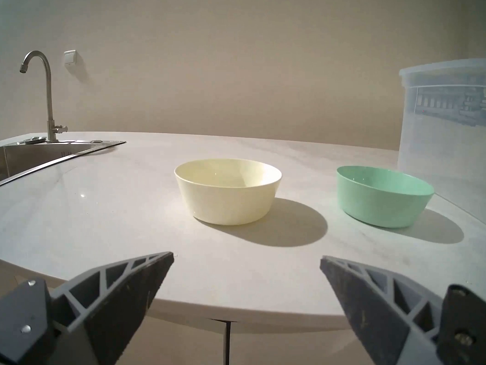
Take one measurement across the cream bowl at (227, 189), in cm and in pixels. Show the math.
Physical span ~ 9.6 cm
Edges: (180, 191), (276, 192)
Apparent span = sqrt((276 - 180)**2 + (192 - 191)**2) = 96 px
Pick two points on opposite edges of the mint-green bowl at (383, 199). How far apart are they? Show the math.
Physical span ~ 9.8 cm
Edges: (336, 188), (425, 206)
Apparent span = sqrt((425 - 336)**2 + (206 - 188)**2) = 91 px
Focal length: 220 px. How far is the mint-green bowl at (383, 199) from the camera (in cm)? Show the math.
Depth = focal length * physical span / apparent span = 220 * 9.8 / 91 = 23.7 cm
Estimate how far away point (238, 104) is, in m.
1.12
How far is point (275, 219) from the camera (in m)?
0.25
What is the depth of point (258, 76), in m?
1.07
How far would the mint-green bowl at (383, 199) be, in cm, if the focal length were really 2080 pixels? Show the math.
Depth = focal length * physical span / apparent span = 2080 * 9.8 / 91 = 224.0 cm
